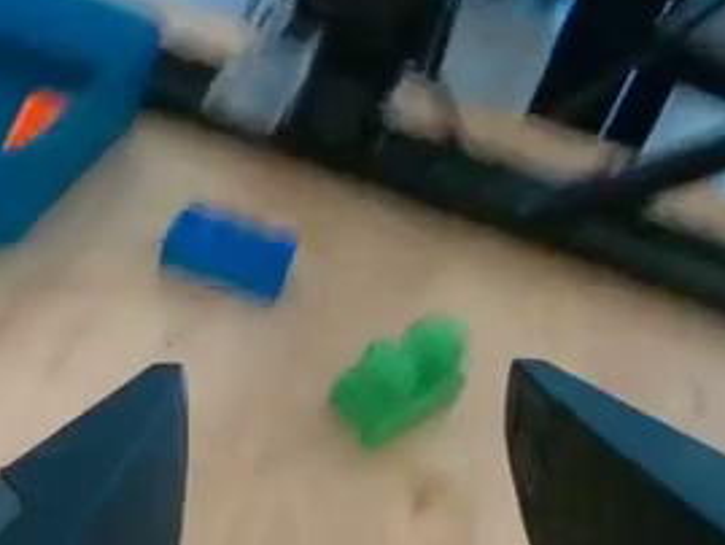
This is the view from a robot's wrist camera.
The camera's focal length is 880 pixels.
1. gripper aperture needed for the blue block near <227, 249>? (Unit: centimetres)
3.4 centimeters.
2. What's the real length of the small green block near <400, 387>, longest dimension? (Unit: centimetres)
6.3 centimeters.
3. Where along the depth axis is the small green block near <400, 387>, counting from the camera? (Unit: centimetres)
37.0 centimeters.
